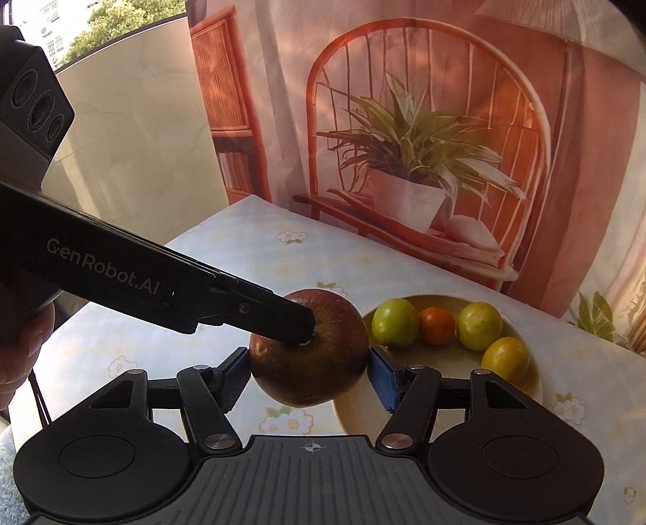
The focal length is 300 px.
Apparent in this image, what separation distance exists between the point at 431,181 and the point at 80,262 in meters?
0.45

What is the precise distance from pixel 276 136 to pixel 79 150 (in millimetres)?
729

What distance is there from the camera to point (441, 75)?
29.4cm

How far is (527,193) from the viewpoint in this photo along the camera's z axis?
1.035 ft

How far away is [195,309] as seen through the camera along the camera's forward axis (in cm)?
8.1

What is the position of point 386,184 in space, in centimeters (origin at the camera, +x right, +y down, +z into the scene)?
(12.7, -16.5, 46.7)

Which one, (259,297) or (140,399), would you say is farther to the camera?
(259,297)

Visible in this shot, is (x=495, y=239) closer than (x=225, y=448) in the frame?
No

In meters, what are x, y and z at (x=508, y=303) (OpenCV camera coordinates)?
(0.249, 0.023, 0.319)

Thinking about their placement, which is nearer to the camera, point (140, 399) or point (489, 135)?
point (140, 399)

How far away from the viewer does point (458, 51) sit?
0.26 meters

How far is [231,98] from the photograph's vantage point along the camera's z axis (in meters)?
0.55

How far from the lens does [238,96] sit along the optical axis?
21.37 inches

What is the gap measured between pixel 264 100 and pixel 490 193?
1.449 ft

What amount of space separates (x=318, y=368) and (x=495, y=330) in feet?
0.69

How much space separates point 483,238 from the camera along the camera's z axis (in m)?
0.40

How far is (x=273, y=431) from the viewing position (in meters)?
0.24
